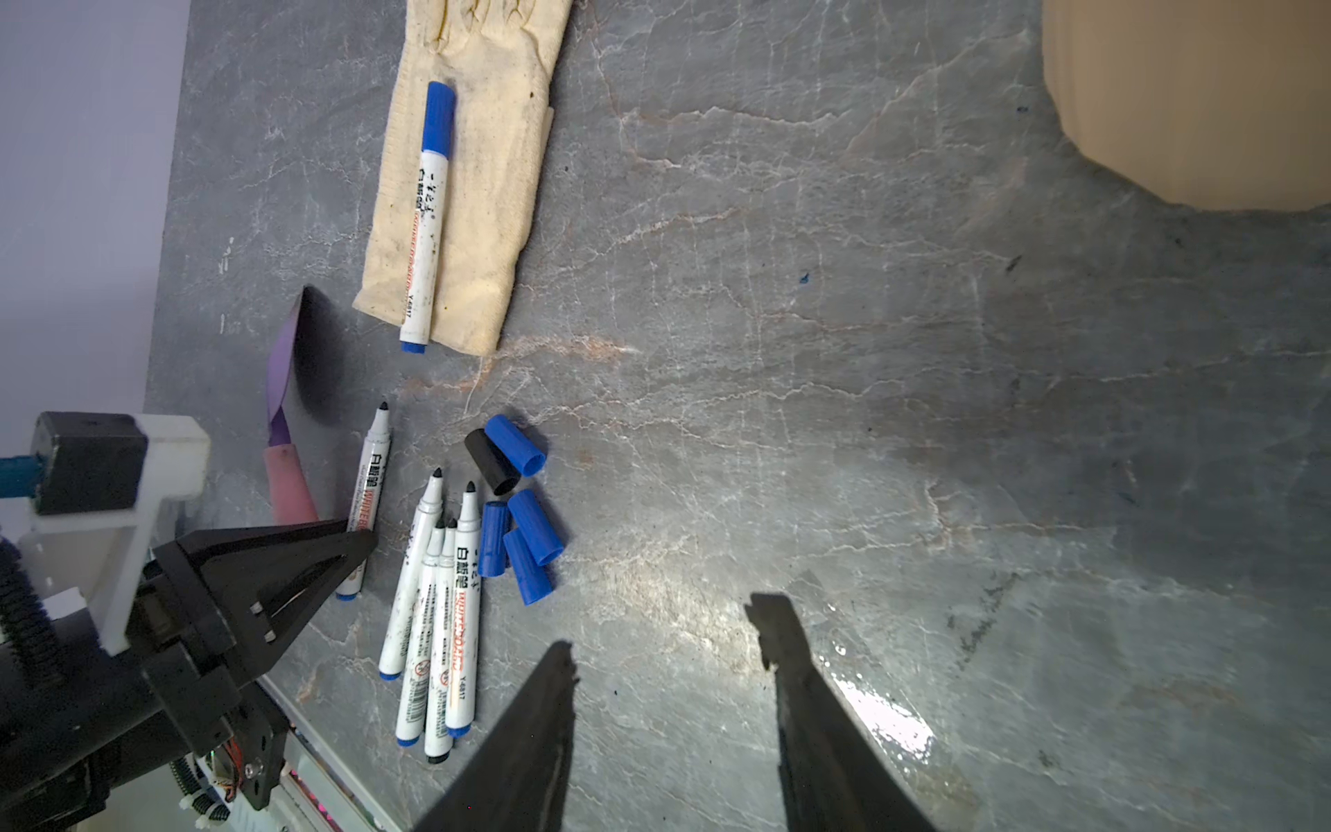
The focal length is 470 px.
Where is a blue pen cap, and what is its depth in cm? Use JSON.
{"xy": [524, 455], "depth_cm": 22.9}
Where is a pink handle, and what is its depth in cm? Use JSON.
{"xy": [288, 492], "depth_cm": 30.7}
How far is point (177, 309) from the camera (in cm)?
46.1
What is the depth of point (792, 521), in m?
0.180
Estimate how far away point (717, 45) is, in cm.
19.8
